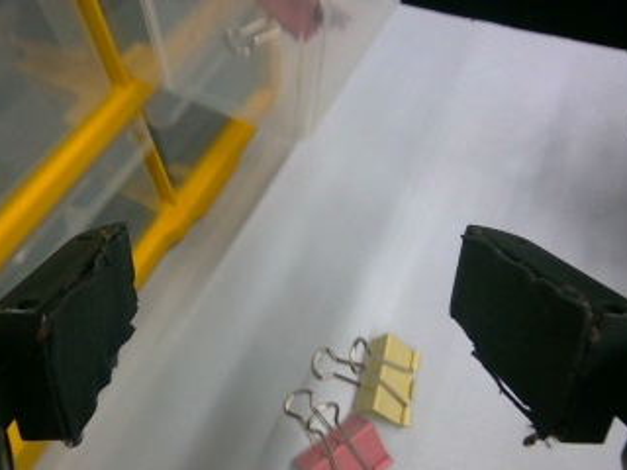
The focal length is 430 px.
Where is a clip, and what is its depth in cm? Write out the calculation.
Position in the image: (385, 369)
Opposite edges: (313, 366), (411, 383)
Apparent size = √((411 - 313)² + (383 - 366)²) = 99 px
Physical size ≈ 5.4 cm
Depth = focal length · physical size / apparent size = 430 · 5.4 / 99 = 23.5 cm
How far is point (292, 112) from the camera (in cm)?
16.4
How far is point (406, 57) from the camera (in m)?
0.37
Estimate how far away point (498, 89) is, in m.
0.34
